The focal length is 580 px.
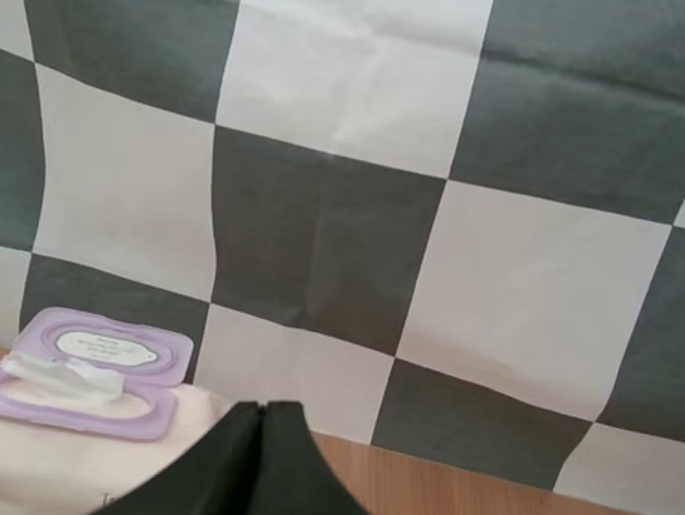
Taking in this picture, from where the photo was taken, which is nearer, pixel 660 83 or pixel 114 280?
pixel 660 83

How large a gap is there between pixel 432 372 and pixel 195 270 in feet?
0.68

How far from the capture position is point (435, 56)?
37.3cm

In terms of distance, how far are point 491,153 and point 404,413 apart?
0.22 metres

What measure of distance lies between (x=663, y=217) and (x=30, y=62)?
462 millimetres

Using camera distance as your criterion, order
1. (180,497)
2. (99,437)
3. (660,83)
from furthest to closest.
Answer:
(660,83) > (99,437) > (180,497)

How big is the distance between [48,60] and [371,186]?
9.92 inches

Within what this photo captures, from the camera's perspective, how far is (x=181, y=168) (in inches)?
16.60

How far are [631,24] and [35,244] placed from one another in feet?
1.53

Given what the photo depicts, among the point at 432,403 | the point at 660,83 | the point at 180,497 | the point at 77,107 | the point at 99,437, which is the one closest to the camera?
the point at 180,497

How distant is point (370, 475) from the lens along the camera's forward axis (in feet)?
1.47

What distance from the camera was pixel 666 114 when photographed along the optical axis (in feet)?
1.21

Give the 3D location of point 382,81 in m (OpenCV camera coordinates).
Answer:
(0.026, -0.114, 0.378)

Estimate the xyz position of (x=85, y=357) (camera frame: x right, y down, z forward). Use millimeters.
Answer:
(-152, 59, 339)

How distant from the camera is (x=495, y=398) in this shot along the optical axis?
1.498 feet

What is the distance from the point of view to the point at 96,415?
30.2cm

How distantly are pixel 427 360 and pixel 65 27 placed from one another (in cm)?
35.8

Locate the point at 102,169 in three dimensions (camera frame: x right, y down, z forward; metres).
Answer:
(-0.185, -0.067, 0.444)

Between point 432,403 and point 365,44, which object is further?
point 432,403

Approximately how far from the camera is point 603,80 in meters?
0.36

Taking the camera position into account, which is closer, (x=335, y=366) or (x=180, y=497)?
(x=180, y=497)

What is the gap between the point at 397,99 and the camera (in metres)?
0.38

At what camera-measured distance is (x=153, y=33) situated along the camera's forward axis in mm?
388
